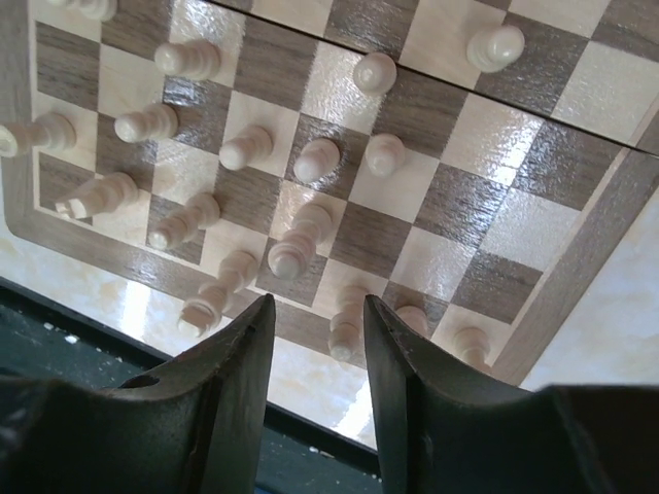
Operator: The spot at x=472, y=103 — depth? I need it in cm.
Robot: 15.5 cm
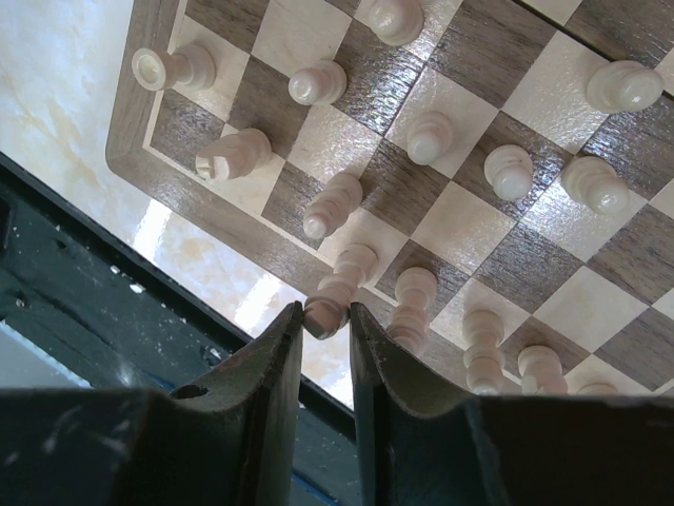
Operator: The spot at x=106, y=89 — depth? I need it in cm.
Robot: 21.2 cm
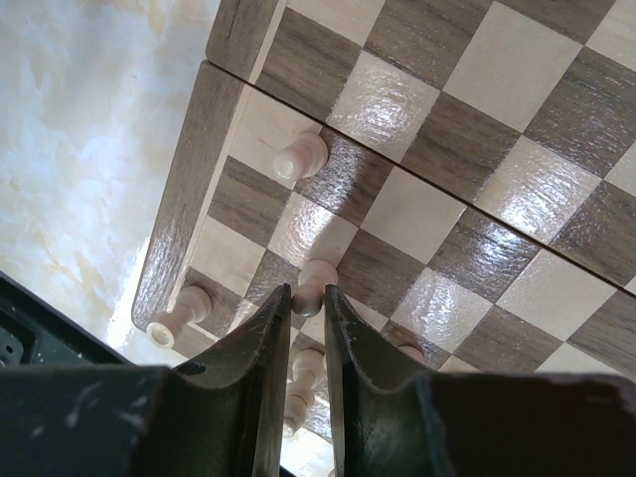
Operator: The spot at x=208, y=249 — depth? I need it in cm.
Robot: 17.9 cm
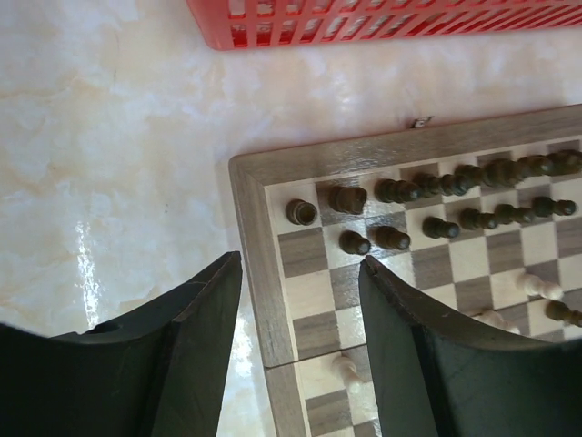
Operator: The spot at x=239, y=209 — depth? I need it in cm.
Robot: 23.1 cm
